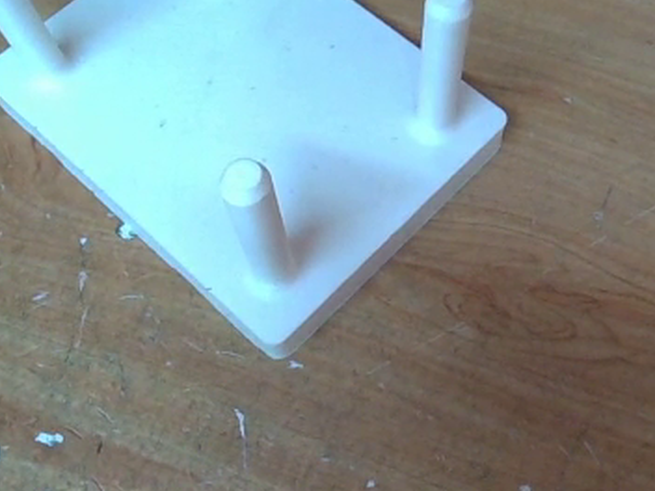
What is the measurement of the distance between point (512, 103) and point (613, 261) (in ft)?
0.244

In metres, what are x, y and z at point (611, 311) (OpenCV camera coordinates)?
(0.098, 0.023, 0.242)

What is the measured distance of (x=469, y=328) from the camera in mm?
244

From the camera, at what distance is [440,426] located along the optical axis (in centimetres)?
23.0

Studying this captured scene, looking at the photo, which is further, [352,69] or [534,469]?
[352,69]

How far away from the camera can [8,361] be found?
25.0 centimetres

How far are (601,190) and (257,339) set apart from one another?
0.137 meters

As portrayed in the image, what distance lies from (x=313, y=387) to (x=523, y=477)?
2.92 inches

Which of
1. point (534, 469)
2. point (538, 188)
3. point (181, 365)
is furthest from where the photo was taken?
point (538, 188)

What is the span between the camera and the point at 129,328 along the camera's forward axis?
25.3 centimetres

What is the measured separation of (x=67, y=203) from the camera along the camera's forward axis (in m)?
0.276

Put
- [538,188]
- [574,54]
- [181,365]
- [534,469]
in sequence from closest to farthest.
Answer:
[534,469] → [181,365] → [538,188] → [574,54]

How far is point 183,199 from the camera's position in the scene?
10.07 inches

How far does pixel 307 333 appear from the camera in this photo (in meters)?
0.243

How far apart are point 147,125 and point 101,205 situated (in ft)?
0.112

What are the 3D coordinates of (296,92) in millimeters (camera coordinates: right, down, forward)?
(-11, -55, 272)

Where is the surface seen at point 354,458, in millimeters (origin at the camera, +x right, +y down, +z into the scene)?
(9, 68, 227)

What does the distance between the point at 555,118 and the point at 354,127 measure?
0.262ft

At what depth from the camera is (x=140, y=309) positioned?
25.5 centimetres

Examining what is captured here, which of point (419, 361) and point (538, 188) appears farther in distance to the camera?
point (538, 188)

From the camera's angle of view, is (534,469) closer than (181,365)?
Yes

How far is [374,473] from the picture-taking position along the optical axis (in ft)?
0.737
